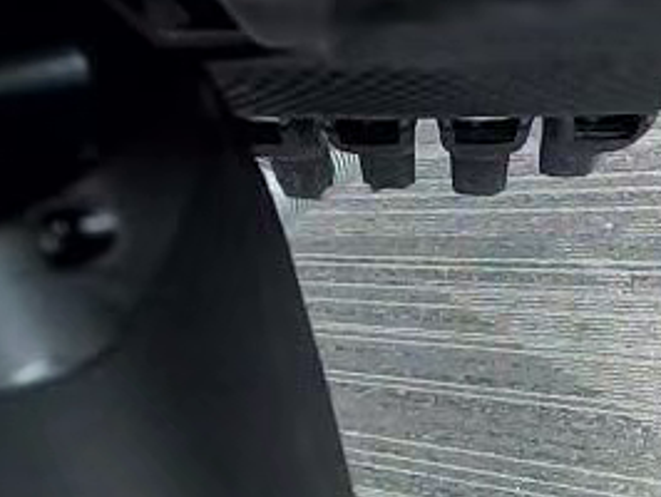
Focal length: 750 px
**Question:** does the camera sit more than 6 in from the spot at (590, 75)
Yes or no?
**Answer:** No

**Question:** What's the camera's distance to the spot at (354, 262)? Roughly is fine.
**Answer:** About 0.70 m

